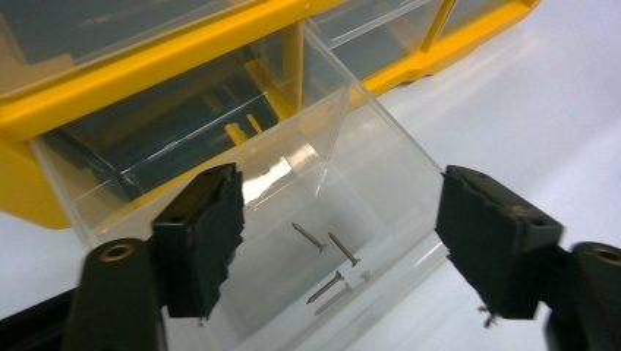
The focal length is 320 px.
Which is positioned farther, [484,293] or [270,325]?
[270,325]

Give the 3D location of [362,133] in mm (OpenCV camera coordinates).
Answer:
(26, -21, 157)

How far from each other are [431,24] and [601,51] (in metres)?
0.20

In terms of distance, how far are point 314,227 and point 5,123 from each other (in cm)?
15.9

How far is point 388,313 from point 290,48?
0.17m

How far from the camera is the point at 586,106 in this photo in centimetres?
27.1

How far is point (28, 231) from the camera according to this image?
0.664 ft

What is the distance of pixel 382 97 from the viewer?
261mm

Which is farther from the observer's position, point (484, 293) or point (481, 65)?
point (481, 65)

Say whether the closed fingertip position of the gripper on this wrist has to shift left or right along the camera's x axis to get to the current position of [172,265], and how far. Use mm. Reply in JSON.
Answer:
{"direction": "left", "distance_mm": 41}

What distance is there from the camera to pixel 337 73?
142 mm

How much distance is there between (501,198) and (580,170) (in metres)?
0.24

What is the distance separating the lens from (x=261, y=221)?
8.37 inches

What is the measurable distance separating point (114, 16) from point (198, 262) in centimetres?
8.6

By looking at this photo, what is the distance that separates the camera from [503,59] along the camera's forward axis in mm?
286

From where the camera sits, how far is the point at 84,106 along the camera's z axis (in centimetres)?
11.3

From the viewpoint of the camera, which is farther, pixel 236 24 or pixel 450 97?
pixel 450 97

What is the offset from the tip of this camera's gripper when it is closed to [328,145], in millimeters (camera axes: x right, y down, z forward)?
(1, -26, 78)

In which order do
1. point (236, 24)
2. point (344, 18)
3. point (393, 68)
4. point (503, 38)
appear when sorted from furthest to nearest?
point (503, 38)
point (393, 68)
point (344, 18)
point (236, 24)

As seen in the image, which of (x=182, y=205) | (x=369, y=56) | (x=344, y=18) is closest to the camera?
(x=182, y=205)

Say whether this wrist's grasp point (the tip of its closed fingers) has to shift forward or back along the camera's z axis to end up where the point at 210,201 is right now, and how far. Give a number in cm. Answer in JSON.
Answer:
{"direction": "back", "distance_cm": 3.2}

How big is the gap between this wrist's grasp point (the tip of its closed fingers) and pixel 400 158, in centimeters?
4.4

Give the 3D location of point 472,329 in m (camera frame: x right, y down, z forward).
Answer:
(0.100, 0.095, 0.195)

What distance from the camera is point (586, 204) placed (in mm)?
234

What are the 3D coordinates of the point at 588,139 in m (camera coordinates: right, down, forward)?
(0.226, -0.029, 0.257)

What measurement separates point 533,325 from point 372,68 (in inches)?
7.85

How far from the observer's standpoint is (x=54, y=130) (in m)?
0.13
